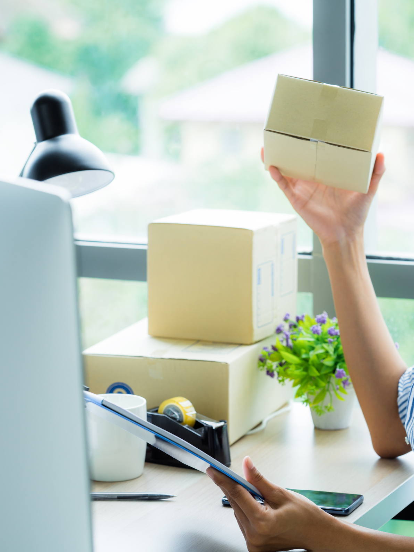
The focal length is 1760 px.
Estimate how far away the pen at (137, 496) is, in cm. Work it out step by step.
Opposite edges: (90, 496), (174, 496)
Real span across the view: about 10.1 cm
Span in the image = 174 - 90 = 84 px
Depth = focal length * real span / span in the image = 1760 * 10.1 / 84 = 211.6 cm
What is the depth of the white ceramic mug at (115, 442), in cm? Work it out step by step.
Opposite edges: (116, 394), (116, 481)
Real span across the view: about 10.8 cm
Span in the image = 481 - 394 = 87 px
Depth = focal length * real span / span in the image = 1760 * 10.8 / 87 = 218.5 cm
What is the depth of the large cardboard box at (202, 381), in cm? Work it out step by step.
Opposite edges: (83, 368), (292, 392)
Real span across the view: about 27.8 cm
Span in the image = sqrt((292 - 83)^2 + (392 - 368)^2) = 210 px
Depth = focal length * real span / span in the image = 1760 * 27.8 / 210 = 233.0 cm
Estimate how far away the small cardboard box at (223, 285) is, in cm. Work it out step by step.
Opposite edges: (147, 276), (297, 276)
Real span across the view: about 20.3 cm
Span in the image = 297 - 147 = 150 px
Depth = focal length * real span / span in the image = 1760 * 20.3 / 150 = 238.2 cm
